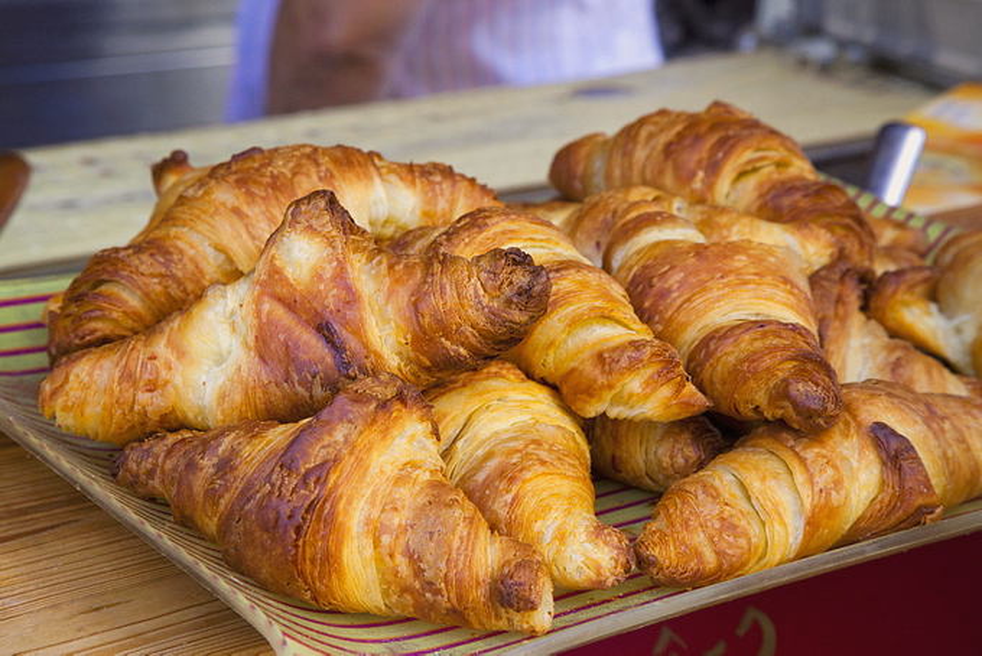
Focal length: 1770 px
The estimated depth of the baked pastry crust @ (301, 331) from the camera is 53 centimetres.
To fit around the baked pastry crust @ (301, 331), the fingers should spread 6 centimetres.
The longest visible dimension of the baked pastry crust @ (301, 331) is 16 centimetres.
